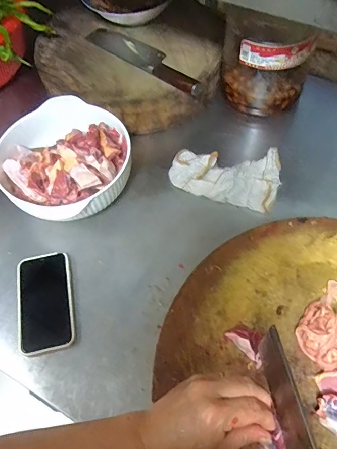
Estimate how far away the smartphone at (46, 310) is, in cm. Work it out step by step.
Edges: (43, 255), (48, 352)
Physical size across the view ≈ 15.0 cm
Size in the image = sqrt((48 - 43)^2 + (352 - 255)^2) = 97 px
Focal length ≈ 370 px
Depth = focal length * physical size / size in the image = 370 * 15.0 / 97 = 57.2 cm
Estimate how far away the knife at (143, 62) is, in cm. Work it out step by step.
Edges: (91, 32), (202, 90)
Physical size across the view ≈ 24.8 cm
Size in the image = sqrt((202 - 91)^2 + (90 - 32)^2) = 125 px
Depth = focal length * physical size / size in the image = 370 * 24.8 / 125 = 73.4 cm
